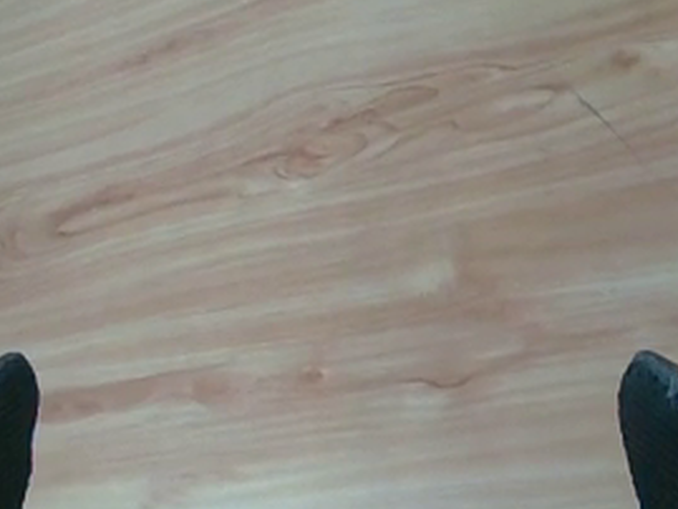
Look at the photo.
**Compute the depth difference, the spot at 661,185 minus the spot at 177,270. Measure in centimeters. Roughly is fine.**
-8

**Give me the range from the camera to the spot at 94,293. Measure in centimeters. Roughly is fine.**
47

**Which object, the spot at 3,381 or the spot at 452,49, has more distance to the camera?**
spot at 452,49

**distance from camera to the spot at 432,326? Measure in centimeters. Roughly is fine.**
40

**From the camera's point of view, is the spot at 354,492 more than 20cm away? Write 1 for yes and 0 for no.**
1

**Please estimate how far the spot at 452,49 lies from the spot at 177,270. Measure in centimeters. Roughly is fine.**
16

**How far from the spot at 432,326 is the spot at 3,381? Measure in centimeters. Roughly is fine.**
27

